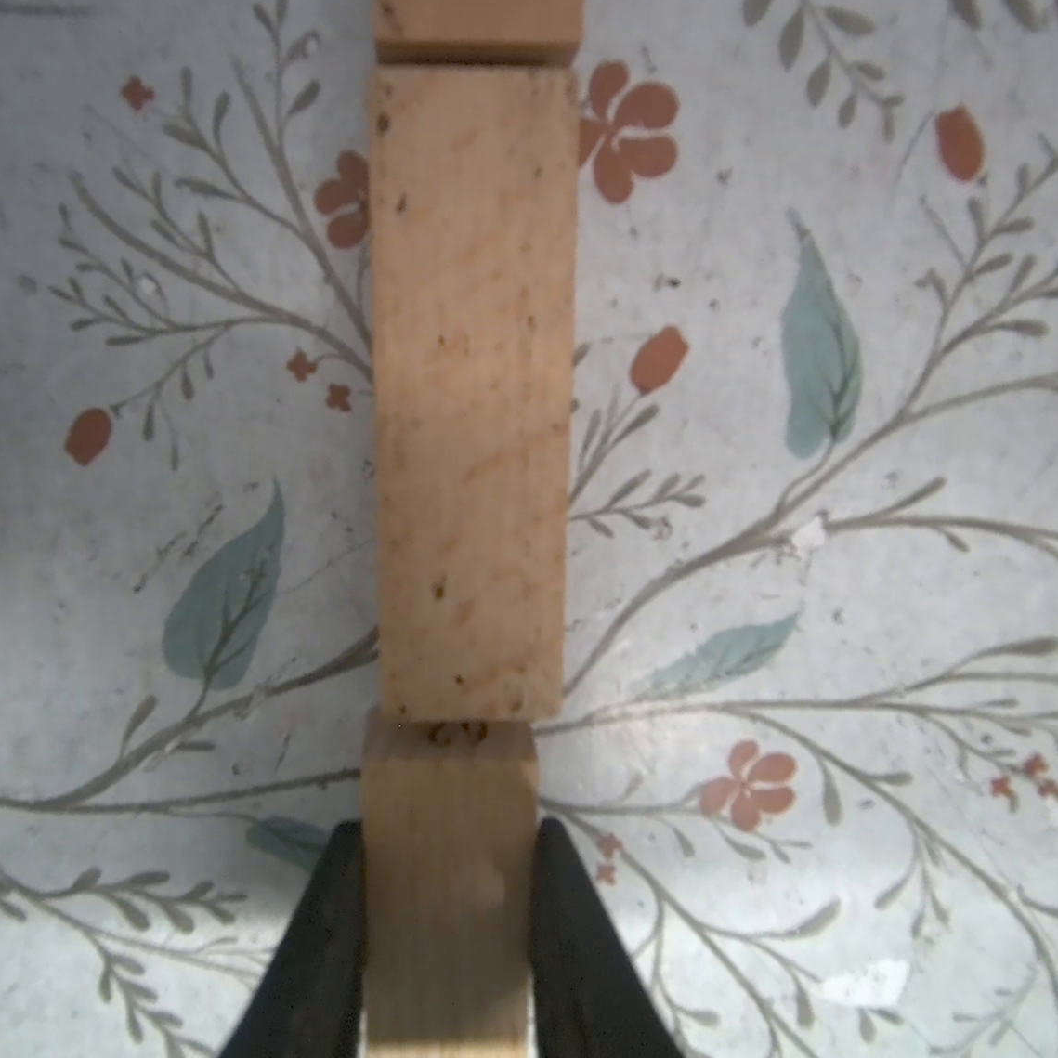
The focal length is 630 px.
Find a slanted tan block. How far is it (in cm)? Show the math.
Pixel: (472, 3)
Endpoints: (377, 4), (582, 4)
Apparent span = 582 - 377 = 205 px
True span: about 2.3 cm
Distance from the camera = focal length * true span / apparent span = 630 * 2.3 / 205 = 7.1 cm
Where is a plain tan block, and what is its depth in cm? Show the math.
Pixel: (472, 131)
Endpoints: (376, 393), (571, 393)
Apparent span = 571 - 376 = 195 px
True span: about 2.4 cm
Distance from the camera = focal length * true span / apparent span = 630 * 2.4 / 195 = 7.8 cm
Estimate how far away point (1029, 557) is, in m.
0.096
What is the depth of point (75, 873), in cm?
10.1
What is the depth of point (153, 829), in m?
0.100
